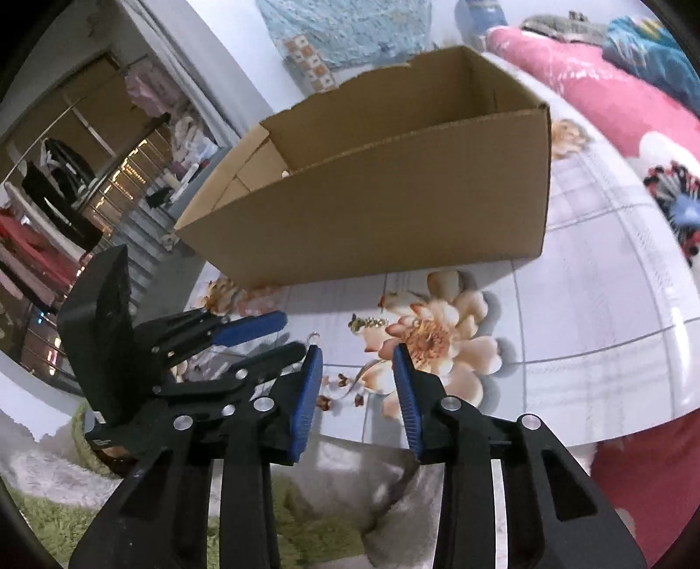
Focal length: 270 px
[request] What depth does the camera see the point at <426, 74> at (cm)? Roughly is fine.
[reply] It's about 22 cm away.
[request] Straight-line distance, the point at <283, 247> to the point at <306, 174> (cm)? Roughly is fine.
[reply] They're about 8 cm apart.
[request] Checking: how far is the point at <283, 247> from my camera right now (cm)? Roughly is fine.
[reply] The point at <283, 247> sits about 20 cm away.
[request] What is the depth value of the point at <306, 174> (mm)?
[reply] That's 134 mm.
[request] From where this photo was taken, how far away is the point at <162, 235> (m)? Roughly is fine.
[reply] Somewhere near 2.03 m.
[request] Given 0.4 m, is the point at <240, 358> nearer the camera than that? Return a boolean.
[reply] true
